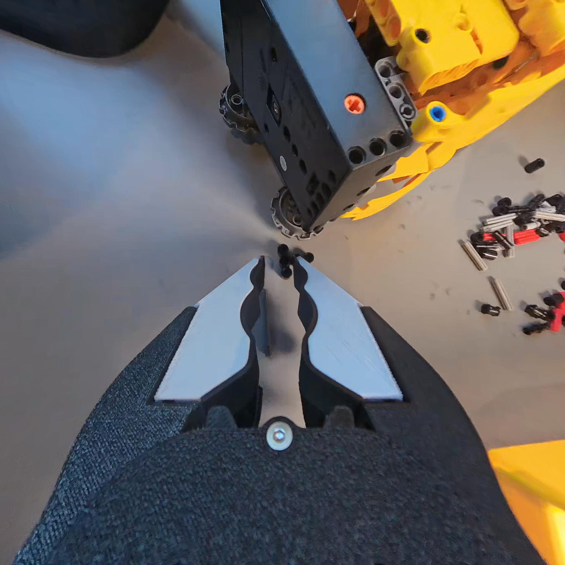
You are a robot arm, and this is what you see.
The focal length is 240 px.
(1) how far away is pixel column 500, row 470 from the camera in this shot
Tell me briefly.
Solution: Around 125 mm.
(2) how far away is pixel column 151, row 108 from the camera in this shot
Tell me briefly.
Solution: Around 177 mm.
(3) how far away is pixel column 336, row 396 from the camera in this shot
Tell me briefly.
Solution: Around 67 mm.
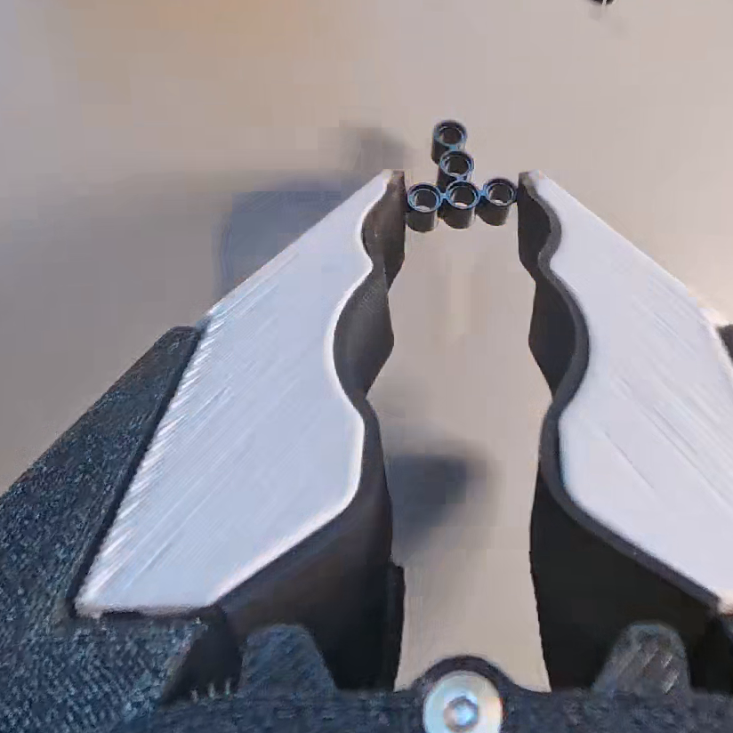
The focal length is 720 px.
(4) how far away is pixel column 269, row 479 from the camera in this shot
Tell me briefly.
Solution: Around 79 mm.
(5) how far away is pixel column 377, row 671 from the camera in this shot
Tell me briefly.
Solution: Around 155 mm.
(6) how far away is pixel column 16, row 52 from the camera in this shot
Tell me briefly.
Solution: Around 155 mm.
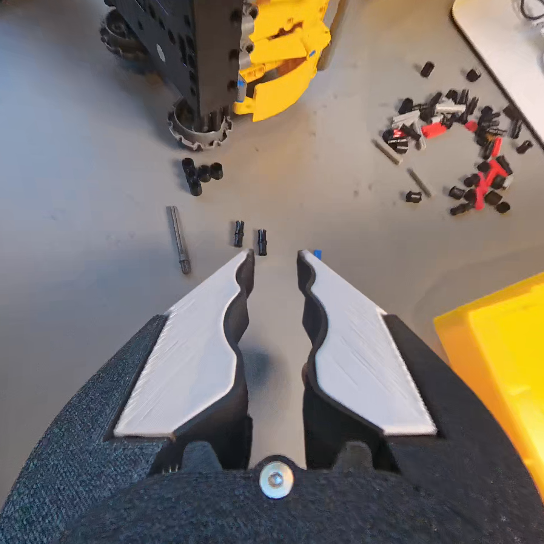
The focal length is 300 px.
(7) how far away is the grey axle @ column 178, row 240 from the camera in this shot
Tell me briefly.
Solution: Around 179 mm.
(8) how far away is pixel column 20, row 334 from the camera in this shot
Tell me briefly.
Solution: Around 160 mm.
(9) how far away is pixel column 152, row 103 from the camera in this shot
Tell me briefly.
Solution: Around 216 mm.
